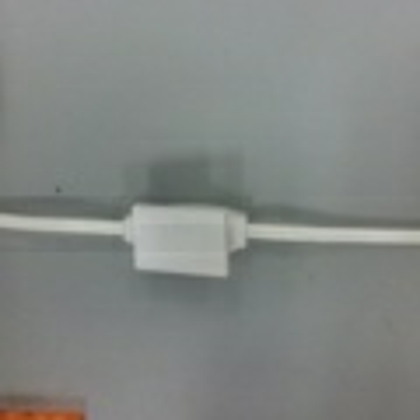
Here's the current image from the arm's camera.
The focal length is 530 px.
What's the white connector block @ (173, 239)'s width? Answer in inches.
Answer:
About 1.1 in
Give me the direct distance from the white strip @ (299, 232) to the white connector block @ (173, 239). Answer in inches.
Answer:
About 2.3 in
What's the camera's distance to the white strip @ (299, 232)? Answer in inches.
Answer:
About 9.8 in
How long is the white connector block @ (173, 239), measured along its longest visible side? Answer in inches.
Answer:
About 2.1 in
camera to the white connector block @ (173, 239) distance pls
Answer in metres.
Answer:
About 0.237 m
